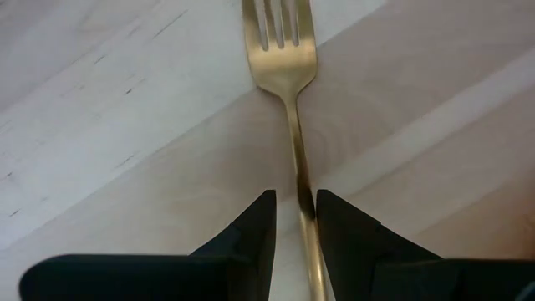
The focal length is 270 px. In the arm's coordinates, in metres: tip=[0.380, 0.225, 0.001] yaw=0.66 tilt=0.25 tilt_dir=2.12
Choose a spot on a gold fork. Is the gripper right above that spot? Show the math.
Gold fork: at (282, 66)
Where the gripper would land: (293, 196)
Error right in the image ≈ -0.005 m
Error up in the image ≈ 0.053 m
Image right, in the arm's axes = (cos(yaw), sin(yaw)) = (cos(0.66), sin(0.66)) = (0.790, 0.613)
Image up, in the arm's axes = (-sin(yaw), cos(yaw)) = (-0.613, 0.790)
Move = error right * image right + error up * image up = -0.005 * (0.790, 0.613) + 0.053 * (-0.613, 0.790) = (-0.036, 0.039) m
Target = tip + move = (0.380, 0.225) + (-0.036, 0.039) = (0.344, 0.264) m
Distance to move = sqrt((-0.036)^2 + 0.039^2) = 0.053 m
Lined up (within 0.02 m)? 0.053 >= 0.02, so no
